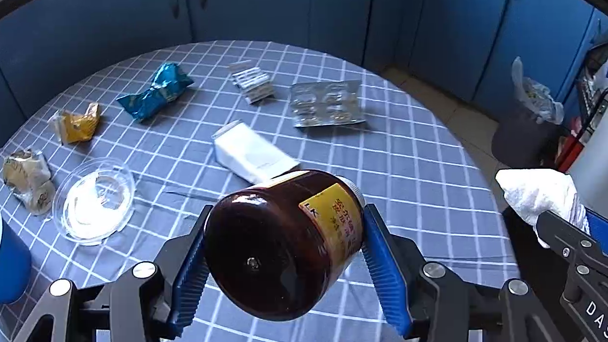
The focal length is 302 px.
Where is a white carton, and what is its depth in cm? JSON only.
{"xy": [252, 152], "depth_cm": 22.8}
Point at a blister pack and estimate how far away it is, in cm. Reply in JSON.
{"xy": [326, 103], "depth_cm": 30.1}
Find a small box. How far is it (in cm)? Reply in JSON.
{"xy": [252, 82], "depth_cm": 31.4}
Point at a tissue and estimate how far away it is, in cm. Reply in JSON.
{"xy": [539, 192], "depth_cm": 13.2}
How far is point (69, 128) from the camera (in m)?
0.251
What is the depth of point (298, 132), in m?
0.287
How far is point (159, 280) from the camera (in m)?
0.072
